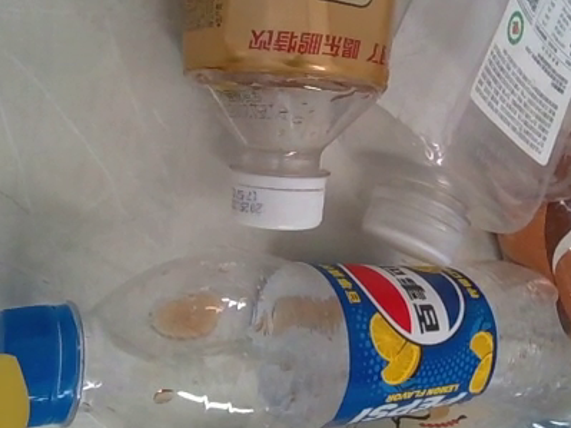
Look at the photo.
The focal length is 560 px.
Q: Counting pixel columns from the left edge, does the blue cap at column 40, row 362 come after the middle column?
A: no
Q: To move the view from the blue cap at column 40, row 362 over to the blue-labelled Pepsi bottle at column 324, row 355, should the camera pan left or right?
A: right
